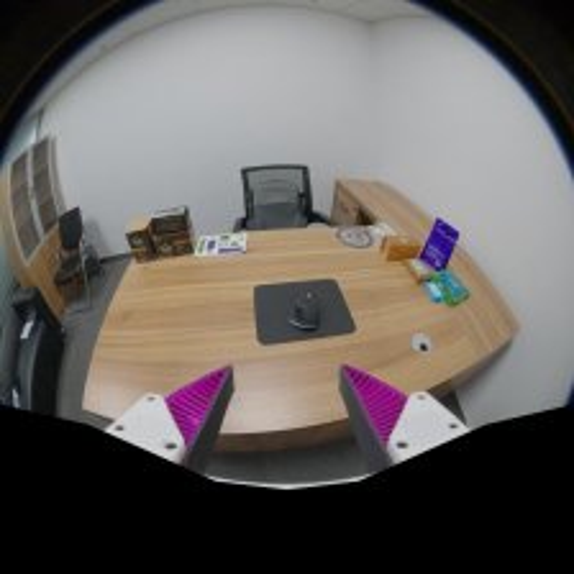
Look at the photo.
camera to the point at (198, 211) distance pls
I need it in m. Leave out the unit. 1.86
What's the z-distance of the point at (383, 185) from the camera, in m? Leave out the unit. 1.55
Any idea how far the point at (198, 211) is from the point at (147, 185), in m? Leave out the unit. 0.57
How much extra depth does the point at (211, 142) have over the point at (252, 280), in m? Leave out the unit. 0.77
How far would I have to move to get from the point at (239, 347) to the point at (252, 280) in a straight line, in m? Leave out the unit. 0.24
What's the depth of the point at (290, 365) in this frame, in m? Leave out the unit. 0.49
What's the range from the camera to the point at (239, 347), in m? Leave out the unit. 0.52
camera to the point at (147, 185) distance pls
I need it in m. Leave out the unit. 1.57
